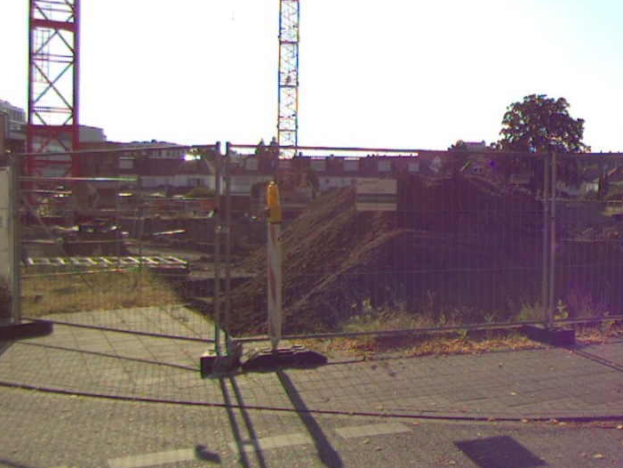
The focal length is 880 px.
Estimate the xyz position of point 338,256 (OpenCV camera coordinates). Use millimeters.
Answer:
(525, 393, 15890)

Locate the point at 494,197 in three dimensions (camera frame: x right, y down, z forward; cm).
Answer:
(358, -68, 1696)

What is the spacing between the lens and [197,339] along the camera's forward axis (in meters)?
9.64

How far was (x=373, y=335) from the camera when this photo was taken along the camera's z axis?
927cm

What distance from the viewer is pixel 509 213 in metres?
16.5

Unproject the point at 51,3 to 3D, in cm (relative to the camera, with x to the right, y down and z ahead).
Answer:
(-1158, -1030, 4426)

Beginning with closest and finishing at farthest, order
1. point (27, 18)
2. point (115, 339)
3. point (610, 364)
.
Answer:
point (610, 364)
point (115, 339)
point (27, 18)

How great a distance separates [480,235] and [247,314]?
4.21m

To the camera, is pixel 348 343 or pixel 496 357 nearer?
pixel 496 357

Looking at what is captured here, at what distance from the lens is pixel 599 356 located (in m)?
8.19

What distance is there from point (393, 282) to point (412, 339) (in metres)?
5.21

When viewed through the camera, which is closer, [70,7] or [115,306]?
[115,306]

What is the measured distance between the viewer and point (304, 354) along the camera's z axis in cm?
847

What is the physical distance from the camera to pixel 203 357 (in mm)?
8229

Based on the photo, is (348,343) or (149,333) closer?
(348,343)

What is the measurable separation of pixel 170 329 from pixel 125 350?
1.19 metres

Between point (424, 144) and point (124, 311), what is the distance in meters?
4.99

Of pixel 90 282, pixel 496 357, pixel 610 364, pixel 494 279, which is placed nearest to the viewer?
pixel 610 364

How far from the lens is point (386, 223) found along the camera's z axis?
1610cm

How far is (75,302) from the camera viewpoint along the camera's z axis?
13.5m

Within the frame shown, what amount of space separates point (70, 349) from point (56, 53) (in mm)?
37370

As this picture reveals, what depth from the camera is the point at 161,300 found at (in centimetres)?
1312

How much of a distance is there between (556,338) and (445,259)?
19.0 ft
